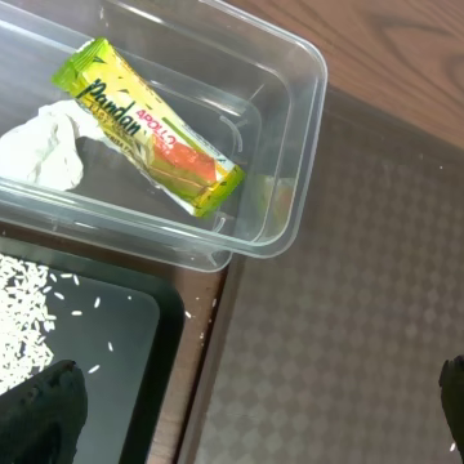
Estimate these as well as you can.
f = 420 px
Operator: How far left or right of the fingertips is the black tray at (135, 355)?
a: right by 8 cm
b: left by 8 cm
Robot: b
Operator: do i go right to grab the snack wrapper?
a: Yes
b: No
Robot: b
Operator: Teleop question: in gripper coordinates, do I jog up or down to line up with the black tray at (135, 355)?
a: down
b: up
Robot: a
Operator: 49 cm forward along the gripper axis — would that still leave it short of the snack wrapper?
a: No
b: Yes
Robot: a
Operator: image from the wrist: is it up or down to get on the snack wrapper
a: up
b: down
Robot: a
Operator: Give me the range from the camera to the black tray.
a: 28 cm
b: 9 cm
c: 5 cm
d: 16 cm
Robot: a
